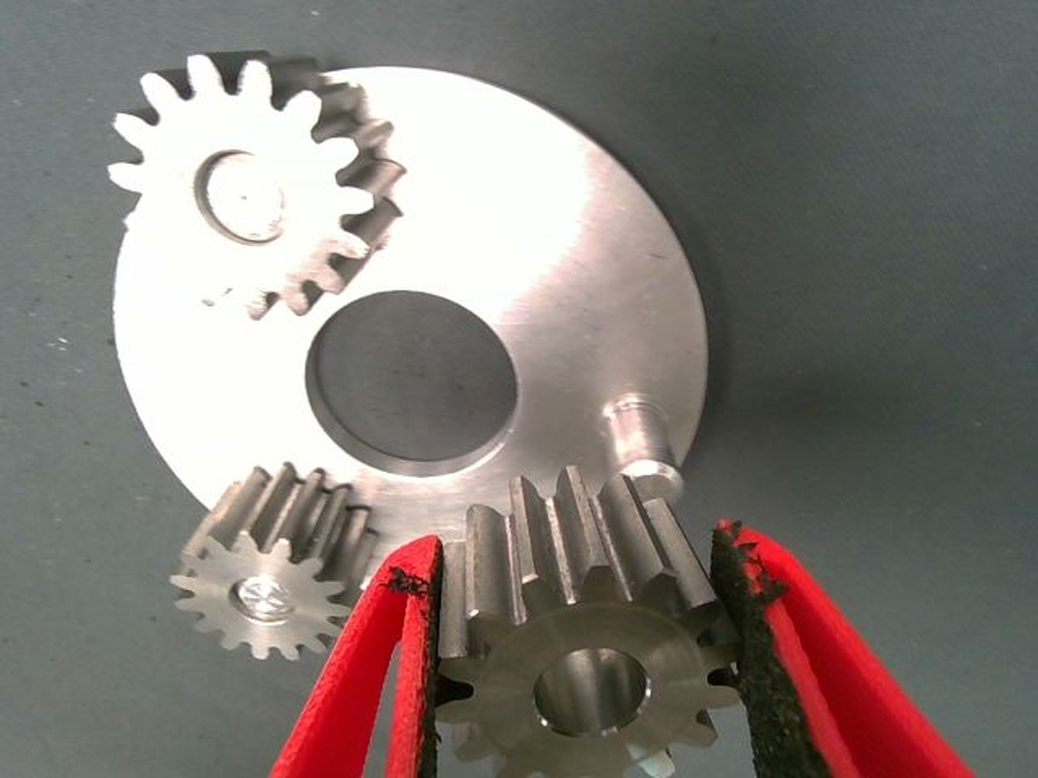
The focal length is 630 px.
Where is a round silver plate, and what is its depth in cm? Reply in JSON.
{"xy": [527, 227], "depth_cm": 12.9}
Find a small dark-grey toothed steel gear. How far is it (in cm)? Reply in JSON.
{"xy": [265, 170], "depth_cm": 9.9}
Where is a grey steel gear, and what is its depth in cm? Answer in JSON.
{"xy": [586, 628], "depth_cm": 8.0}
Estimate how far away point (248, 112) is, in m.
0.093
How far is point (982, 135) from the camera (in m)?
0.127
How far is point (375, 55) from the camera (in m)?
0.119
